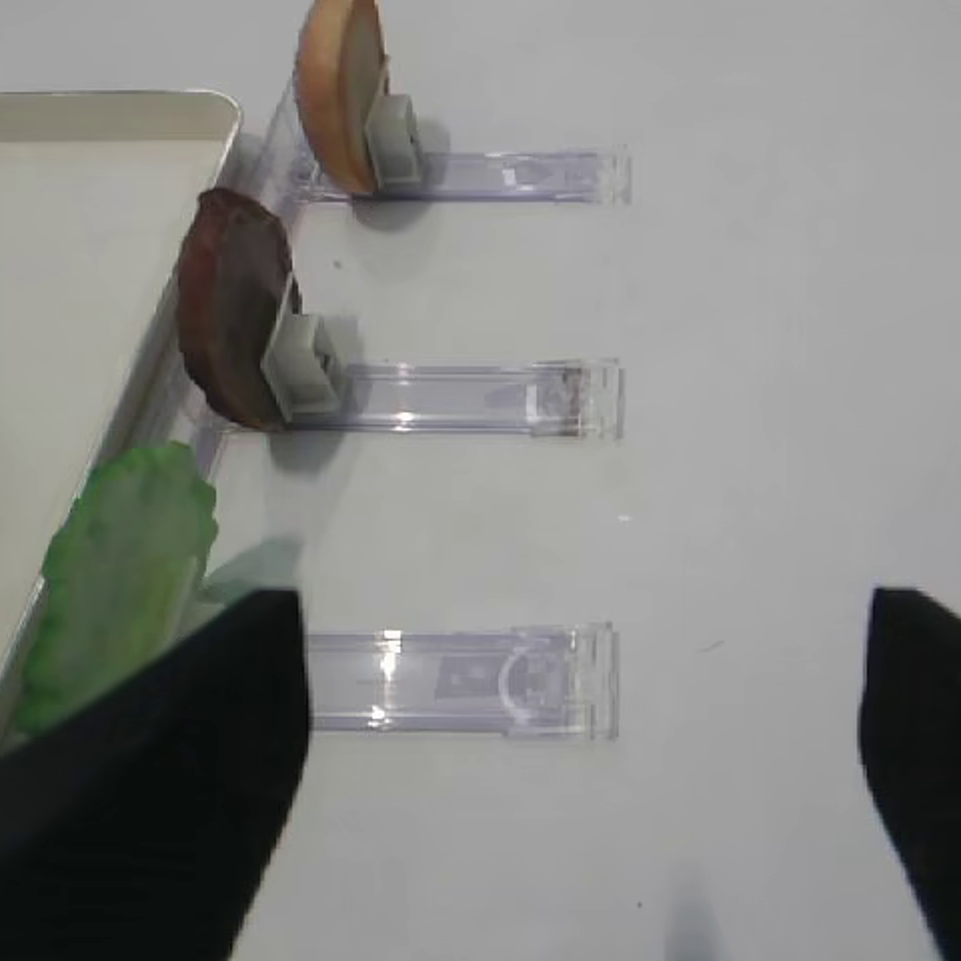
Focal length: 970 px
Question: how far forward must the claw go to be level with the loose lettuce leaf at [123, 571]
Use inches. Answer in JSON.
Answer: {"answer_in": 5.8}

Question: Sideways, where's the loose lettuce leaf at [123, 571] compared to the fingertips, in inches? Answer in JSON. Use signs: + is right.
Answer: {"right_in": -5.2}

